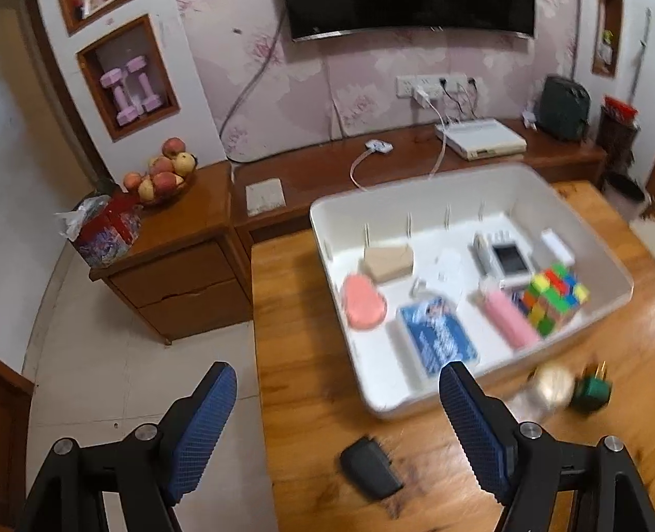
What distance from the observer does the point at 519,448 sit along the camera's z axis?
0.202ft

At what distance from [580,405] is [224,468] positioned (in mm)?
937

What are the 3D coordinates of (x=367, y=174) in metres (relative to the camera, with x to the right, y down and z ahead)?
(0.133, -0.304, 1.021)

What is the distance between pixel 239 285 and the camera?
0.977 metres

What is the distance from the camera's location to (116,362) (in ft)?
3.593

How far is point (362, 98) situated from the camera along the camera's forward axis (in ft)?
3.645

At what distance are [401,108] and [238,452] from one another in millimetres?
1385

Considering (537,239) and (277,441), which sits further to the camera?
(537,239)

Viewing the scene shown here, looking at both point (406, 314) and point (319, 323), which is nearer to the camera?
point (406, 314)

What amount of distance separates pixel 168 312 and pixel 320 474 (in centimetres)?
92.0

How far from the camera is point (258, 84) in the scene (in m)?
0.988

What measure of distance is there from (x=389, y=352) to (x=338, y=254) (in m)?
0.147

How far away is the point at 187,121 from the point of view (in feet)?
3.022

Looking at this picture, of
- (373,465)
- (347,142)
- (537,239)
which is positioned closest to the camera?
(373,465)

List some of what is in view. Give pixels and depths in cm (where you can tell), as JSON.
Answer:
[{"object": "black adapter", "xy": [369, 466], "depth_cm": 21.8}, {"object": "white bin", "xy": [387, 403]}]

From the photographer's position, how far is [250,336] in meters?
1.093

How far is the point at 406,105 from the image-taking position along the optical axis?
45.75 inches

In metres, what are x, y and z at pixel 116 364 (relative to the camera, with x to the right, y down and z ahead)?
(-0.903, 0.403, 1.089)
